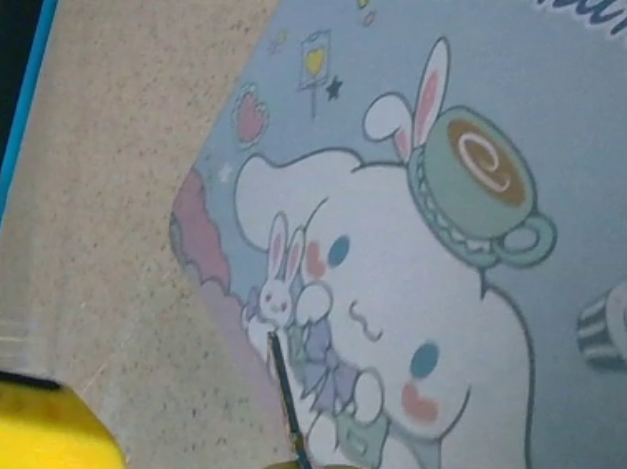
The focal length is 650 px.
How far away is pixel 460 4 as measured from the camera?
13.2cm

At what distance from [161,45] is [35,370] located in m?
0.253

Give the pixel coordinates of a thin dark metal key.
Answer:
(289, 411)

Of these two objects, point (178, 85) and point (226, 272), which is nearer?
point (226, 272)

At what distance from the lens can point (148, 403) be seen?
0.344 meters

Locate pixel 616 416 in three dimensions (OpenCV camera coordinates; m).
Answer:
(0.045, 0.027, 0.096)

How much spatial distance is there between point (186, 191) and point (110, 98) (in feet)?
0.924

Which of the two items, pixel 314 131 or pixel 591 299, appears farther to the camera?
pixel 314 131

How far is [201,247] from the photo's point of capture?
191mm

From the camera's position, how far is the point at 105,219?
0.426 m

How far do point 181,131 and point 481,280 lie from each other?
11.01 inches

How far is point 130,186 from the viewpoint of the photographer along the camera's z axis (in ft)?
1.335

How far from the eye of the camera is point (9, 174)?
2.092 feet

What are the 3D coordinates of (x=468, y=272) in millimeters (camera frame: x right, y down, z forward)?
(29, 7, 120)

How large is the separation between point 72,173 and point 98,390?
17.5 centimetres

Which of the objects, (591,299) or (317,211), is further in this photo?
(317,211)

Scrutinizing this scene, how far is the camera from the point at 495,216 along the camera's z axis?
4.64 inches

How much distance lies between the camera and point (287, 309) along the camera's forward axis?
158mm
